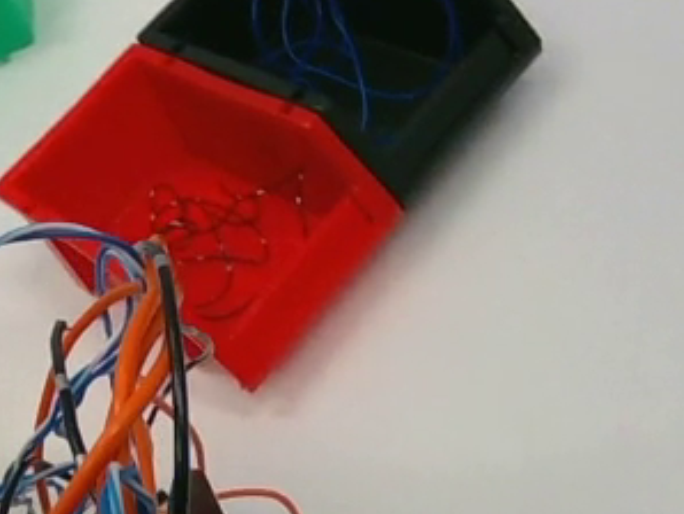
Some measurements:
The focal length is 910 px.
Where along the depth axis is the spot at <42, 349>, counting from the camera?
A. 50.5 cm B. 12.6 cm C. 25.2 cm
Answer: A. 50.5 cm
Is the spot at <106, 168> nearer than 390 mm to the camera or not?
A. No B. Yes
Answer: A. No
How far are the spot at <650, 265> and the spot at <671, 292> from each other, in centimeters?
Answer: 1.7 cm
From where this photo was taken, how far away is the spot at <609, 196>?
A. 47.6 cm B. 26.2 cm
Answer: A. 47.6 cm
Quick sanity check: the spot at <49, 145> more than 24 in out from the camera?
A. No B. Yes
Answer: A. No
